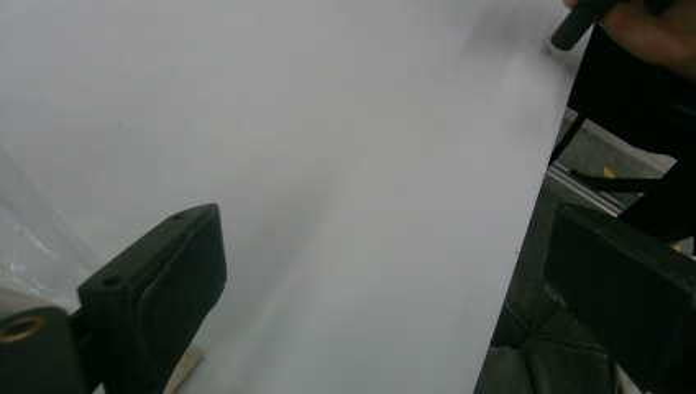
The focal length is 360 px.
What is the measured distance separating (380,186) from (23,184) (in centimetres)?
18.9

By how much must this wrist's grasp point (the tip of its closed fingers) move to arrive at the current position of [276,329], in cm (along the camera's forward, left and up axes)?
(6.1, 4.5, -5.7)

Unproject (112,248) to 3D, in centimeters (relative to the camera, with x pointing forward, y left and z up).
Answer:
(17.0, 11.4, -2.5)

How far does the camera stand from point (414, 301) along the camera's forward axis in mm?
203

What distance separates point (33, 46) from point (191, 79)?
87mm

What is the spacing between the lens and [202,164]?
20.4cm

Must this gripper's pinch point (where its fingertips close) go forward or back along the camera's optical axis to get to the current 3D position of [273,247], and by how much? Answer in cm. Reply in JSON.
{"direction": "forward", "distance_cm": 8.0}

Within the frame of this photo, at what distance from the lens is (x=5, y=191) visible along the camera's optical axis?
0.553 feet

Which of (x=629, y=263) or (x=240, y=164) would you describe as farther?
(x=240, y=164)

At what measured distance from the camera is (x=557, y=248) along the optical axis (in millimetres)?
88

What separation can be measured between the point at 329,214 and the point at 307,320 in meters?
0.063

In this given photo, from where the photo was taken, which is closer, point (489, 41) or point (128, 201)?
point (128, 201)

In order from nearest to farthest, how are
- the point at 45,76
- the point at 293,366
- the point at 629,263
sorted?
the point at 629,263
the point at 293,366
the point at 45,76

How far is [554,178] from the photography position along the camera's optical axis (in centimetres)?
130.8

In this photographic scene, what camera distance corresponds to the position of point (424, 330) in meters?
0.196

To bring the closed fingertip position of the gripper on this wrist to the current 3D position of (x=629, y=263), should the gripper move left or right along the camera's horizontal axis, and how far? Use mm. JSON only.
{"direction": "right", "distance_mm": 45}

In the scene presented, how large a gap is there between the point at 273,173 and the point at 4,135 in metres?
0.136

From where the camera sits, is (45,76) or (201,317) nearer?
(201,317)

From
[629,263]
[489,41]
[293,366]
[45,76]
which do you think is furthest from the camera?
[489,41]

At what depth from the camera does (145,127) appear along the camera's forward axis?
0.673 ft

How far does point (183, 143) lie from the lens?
0.207 meters

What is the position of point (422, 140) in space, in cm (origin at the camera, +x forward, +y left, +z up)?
(26.5, -5.5, 4.2)

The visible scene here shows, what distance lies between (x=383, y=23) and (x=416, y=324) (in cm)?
25.8

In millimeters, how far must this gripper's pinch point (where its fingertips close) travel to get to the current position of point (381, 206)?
114

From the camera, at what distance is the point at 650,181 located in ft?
4.121

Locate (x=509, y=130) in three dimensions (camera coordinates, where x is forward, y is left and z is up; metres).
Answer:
(0.300, -0.136, 0.056)

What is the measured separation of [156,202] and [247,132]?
0.225 feet
